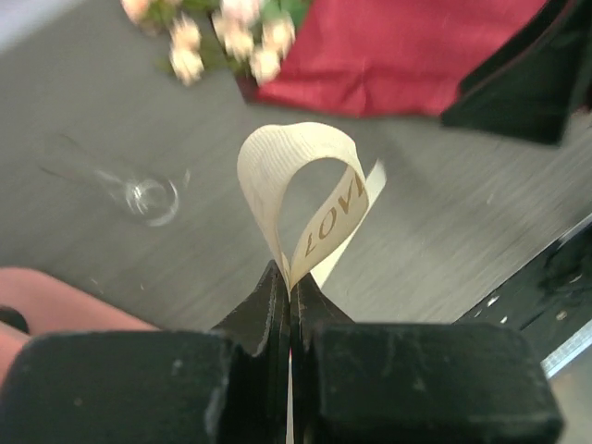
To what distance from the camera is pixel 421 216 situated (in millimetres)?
497

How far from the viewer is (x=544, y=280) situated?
0.48m

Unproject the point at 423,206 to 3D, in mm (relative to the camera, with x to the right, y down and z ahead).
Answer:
(174, -24, 499)

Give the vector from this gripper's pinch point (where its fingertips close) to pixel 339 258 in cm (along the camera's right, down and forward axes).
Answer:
(6.0, 2.8, 34.2)

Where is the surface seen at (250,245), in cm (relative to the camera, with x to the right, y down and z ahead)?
(-6.3, 2.9, 49.3)

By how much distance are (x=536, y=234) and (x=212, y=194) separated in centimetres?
44.8

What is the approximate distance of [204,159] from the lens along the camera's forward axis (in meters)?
0.51

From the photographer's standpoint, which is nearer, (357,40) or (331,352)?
(331,352)

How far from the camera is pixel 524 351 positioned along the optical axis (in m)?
0.03

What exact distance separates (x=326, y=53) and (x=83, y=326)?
0.47 m

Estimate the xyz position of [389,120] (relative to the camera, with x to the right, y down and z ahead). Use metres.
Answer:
(0.132, -0.146, 0.513)

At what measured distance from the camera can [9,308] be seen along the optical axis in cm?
45.2

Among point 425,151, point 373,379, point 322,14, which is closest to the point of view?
point 373,379

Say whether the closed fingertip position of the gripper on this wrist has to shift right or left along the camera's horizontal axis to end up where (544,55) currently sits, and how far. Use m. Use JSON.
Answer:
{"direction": "right", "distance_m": 0.149}

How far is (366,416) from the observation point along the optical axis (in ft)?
0.10

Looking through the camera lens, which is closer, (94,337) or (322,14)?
(94,337)

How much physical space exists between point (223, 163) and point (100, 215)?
184 millimetres

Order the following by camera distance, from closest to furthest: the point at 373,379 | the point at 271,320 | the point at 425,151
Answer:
the point at 373,379 < the point at 271,320 < the point at 425,151

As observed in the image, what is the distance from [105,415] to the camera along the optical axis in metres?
0.03

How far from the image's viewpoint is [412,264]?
0.49m

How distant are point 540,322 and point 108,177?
0.62 m

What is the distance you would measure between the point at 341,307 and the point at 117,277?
30.6cm

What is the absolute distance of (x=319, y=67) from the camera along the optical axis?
0.49 metres

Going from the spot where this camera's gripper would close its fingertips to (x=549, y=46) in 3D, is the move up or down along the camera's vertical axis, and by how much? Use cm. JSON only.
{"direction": "up", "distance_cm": 12.0}

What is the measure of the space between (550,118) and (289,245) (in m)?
0.33

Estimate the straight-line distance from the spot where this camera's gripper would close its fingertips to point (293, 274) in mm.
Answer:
26
